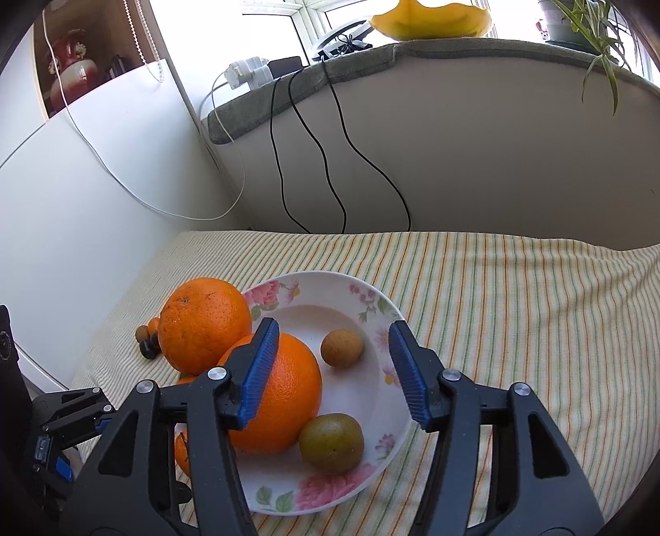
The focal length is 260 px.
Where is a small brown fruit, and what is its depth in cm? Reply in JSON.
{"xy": [342, 346], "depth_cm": 15.2}
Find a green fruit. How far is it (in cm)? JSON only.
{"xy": [332, 443], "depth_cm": 9.5}
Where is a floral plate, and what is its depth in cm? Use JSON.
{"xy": [312, 288], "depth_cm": 20.0}
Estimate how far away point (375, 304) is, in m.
0.167
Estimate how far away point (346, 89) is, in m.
0.303
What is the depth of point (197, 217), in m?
0.523
